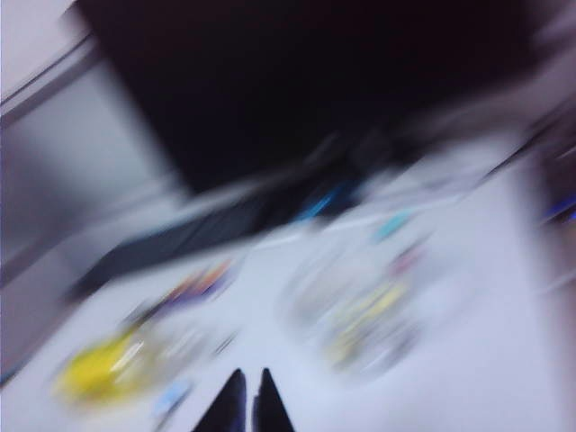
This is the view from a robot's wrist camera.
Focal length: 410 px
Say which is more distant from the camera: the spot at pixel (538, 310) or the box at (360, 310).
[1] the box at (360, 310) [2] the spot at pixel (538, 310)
[1]
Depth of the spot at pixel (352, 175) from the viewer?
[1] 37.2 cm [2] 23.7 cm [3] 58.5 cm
[3]
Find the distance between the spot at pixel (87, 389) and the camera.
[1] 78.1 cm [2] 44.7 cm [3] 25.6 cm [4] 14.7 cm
[2]
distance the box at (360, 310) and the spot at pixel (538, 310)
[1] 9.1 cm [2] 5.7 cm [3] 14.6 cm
[3]
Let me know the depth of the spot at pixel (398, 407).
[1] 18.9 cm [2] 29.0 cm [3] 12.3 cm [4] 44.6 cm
[2]
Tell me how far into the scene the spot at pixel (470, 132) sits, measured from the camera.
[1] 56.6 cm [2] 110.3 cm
[1]
